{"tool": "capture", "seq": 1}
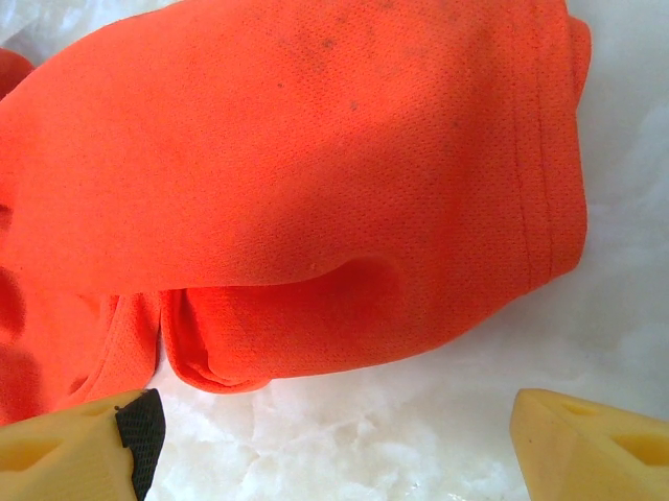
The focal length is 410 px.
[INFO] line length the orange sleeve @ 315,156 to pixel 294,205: 1.3cm.
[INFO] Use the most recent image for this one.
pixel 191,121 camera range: 11.9cm.
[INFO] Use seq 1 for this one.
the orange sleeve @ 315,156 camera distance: 10.4cm.
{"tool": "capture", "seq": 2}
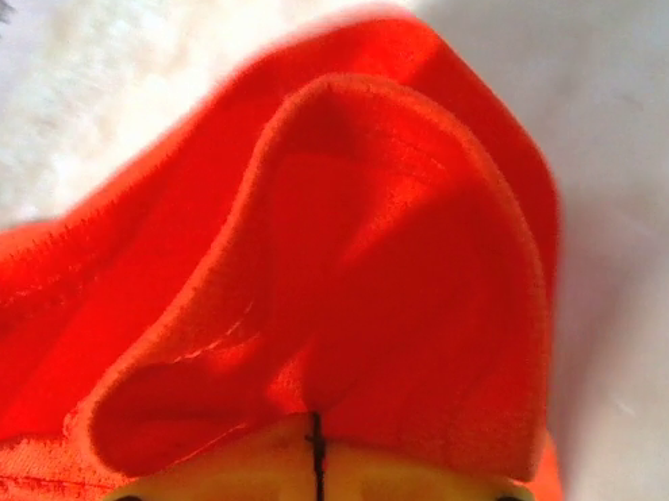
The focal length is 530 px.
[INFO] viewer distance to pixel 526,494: 6.5cm.
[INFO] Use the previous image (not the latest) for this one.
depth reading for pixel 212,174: 11.6cm.
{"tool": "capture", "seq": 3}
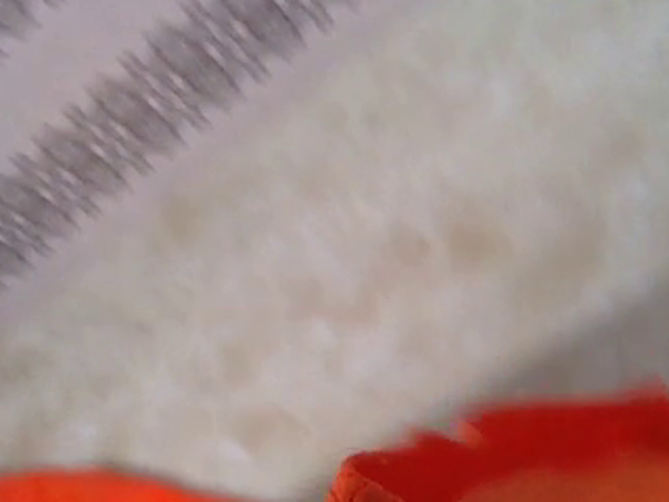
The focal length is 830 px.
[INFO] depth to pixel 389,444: 39.8cm.
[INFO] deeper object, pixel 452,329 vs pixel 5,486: Pixel 5,486.
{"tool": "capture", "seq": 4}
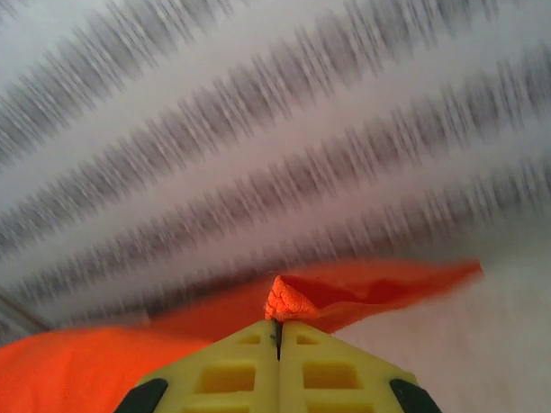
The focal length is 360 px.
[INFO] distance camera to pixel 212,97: 45.8cm.
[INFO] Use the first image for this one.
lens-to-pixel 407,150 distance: 9.7cm.
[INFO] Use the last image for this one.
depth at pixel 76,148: 54.2cm.
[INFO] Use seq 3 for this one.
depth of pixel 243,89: 60.1cm.
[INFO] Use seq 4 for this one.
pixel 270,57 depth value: 41.7cm.
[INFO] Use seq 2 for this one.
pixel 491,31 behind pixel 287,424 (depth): 10.8cm.
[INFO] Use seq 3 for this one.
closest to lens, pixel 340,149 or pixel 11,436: Pixel 340,149.
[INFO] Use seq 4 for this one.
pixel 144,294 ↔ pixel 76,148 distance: 32.8cm.
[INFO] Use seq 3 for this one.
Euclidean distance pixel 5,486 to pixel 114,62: 30.1cm.
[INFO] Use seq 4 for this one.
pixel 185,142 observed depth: 50.3cm.
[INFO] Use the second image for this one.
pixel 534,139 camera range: 17.7cm.
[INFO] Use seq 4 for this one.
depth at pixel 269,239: 58.2cm.
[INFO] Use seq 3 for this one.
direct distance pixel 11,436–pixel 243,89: 32.3cm.
